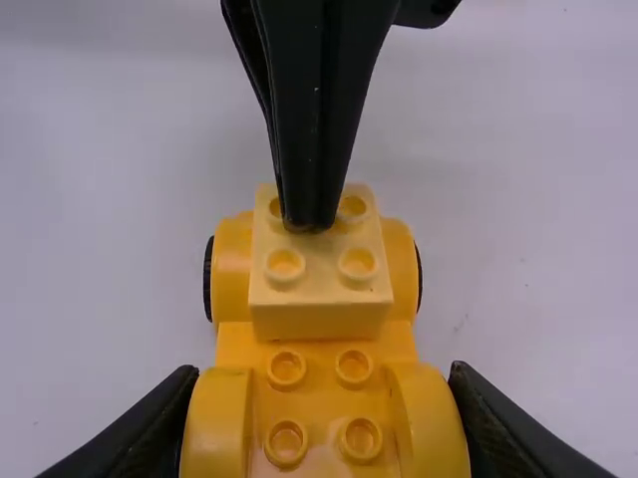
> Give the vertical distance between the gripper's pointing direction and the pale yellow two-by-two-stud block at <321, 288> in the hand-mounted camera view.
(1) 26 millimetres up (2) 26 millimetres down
1
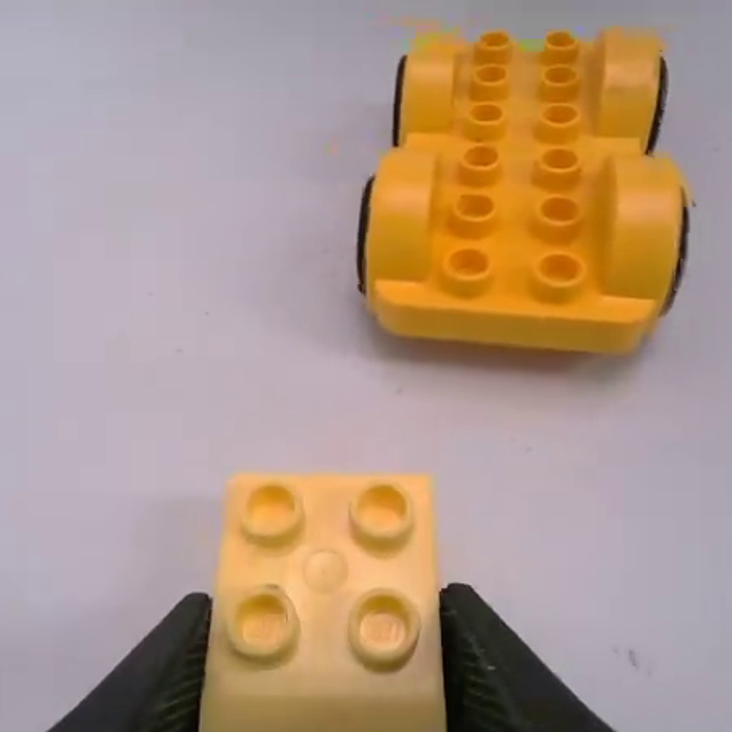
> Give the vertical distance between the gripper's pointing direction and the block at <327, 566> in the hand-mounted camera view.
10 millimetres up
